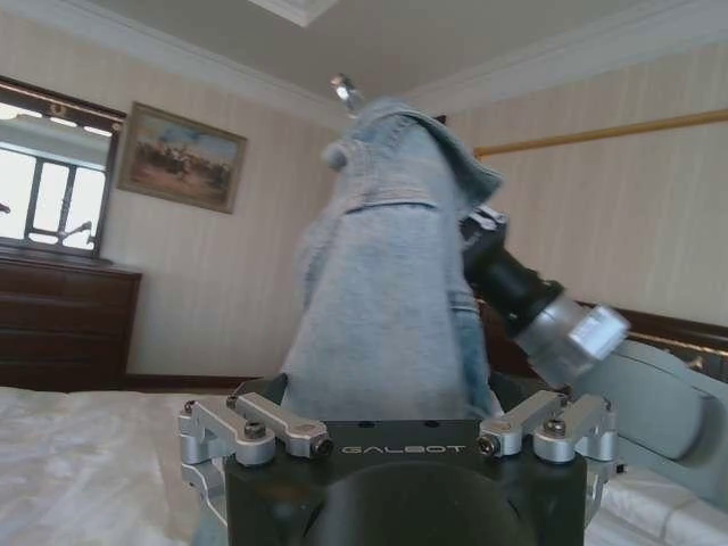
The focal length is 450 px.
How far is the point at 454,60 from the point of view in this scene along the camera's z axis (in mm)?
2717

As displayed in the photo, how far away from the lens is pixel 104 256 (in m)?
2.976

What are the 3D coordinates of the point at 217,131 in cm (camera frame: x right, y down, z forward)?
(-108.0, -107.6, 327.0)

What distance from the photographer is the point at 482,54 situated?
2574mm

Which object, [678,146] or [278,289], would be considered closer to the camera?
[678,146]

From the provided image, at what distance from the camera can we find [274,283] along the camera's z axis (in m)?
3.650

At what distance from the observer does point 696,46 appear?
5.711 ft

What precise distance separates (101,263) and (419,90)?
8.003 feet

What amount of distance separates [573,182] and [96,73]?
2917 millimetres

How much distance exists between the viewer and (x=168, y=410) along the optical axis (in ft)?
4.626

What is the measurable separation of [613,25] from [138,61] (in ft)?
9.171

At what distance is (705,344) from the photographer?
155.4 cm

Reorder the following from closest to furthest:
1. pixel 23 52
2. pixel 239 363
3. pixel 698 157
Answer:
pixel 698 157 → pixel 23 52 → pixel 239 363

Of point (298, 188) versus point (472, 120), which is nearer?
point (472, 120)

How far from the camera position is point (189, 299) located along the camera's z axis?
3.296 meters

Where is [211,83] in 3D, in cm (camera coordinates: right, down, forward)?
(-110.7, -139.7, 319.9)

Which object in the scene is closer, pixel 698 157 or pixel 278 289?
pixel 698 157

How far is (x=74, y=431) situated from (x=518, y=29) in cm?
253.3

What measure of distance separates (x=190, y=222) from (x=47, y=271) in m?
0.979

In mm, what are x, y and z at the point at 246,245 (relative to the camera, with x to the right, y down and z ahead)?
(-926, -258, 3489)

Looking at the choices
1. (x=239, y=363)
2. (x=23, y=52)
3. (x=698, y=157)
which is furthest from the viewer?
(x=239, y=363)

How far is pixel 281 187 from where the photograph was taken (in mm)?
3592

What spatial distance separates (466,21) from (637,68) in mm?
862
